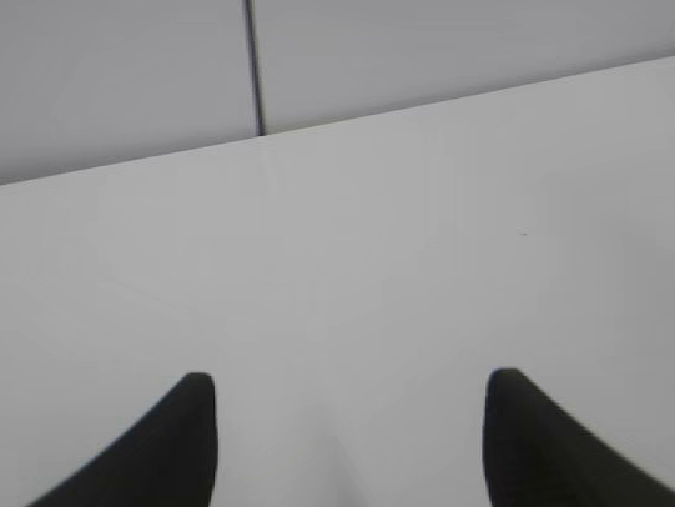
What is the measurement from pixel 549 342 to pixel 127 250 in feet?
0.82

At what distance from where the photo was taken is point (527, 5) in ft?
1.68

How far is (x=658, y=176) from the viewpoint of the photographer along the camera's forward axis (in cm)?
43.2

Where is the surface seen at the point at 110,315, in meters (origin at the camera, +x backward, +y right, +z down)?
(-0.335, -0.123, 0.033)

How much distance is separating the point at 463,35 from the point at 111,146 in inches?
11.55

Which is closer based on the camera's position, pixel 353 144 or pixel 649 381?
pixel 649 381

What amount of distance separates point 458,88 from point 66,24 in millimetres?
313

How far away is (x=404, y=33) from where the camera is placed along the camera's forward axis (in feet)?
1.58

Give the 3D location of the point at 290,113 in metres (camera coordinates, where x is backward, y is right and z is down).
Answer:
(-0.487, -0.038, -0.112)

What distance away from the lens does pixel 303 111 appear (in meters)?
0.49

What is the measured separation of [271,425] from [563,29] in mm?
441

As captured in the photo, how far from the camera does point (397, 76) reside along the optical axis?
19.83 inches

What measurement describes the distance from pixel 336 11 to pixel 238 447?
0.32 meters

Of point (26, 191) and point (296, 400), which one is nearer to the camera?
point (296, 400)

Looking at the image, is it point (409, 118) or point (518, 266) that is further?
point (409, 118)

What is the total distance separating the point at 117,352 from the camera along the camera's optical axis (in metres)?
0.31

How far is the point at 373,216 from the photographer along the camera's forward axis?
40.1cm

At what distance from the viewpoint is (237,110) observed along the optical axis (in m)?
0.47

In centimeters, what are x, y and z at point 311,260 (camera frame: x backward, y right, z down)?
(-37.0, -1.6, 0.4)

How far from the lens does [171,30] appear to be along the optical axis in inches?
16.29

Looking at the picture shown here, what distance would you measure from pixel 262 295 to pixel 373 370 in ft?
0.27
